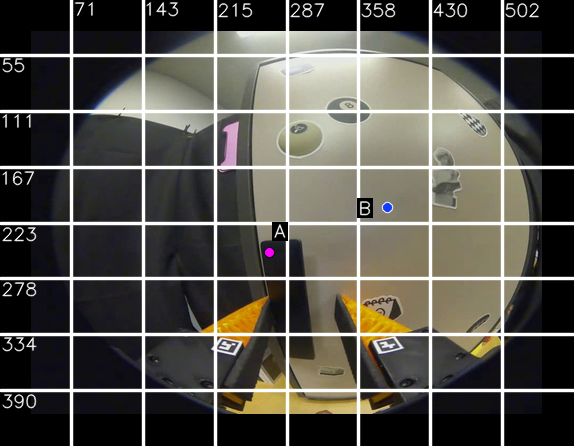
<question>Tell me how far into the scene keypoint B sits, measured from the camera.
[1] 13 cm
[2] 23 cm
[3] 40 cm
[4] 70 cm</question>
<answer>1</answer>
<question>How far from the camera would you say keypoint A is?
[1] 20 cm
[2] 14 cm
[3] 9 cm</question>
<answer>2</answer>
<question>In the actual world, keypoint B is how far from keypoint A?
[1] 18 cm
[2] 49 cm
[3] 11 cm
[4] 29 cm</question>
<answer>3</answer>
